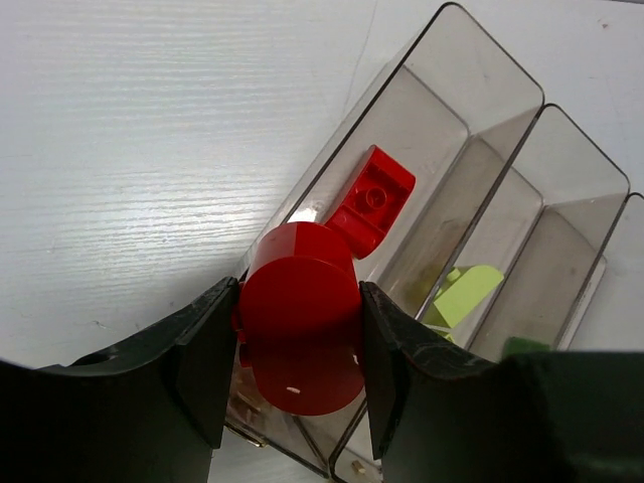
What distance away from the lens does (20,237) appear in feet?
0.629

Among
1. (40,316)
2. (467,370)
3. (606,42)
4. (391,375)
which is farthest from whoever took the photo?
(606,42)

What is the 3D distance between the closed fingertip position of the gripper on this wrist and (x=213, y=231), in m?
0.089

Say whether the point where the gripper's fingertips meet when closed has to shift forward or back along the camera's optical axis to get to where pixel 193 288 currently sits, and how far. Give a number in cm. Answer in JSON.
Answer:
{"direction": "forward", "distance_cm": 6.5}

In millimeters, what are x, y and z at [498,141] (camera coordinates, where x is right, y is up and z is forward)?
(109, 61, 232)

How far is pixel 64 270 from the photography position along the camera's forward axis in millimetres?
197

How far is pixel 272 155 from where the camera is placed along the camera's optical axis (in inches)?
9.09

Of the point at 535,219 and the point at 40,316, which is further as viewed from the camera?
the point at 535,219

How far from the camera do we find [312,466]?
16.4 centimetres

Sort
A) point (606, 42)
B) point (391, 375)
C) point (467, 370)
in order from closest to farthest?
1. point (467, 370)
2. point (391, 375)
3. point (606, 42)

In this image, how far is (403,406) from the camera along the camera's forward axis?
0.261 ft

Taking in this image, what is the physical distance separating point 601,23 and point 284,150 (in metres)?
0.290

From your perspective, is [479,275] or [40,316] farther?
[479,275]

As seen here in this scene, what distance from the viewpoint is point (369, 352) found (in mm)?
126

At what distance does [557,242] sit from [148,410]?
10.51 inches

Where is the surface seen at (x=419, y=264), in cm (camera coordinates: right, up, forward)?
(5.8, -1.0, 22.0)

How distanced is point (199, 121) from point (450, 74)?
0.513 ft

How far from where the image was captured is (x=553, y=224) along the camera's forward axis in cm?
26.9

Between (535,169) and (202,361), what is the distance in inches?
10.38

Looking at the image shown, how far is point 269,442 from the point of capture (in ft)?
0.518

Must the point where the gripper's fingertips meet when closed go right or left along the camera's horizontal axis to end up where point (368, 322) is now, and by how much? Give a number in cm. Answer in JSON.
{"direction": "right", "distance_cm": 2.2}

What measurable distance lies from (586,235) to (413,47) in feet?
0.508

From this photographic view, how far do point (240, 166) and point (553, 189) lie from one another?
216mm

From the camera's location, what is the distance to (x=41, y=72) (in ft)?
0.648

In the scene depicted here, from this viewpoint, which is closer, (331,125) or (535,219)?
(331,125)

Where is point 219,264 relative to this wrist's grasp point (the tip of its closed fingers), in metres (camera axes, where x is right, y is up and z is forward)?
(-0.047, 0.006, 0.070)

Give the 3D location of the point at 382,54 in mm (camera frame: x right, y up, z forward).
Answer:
(45, 124, 256)
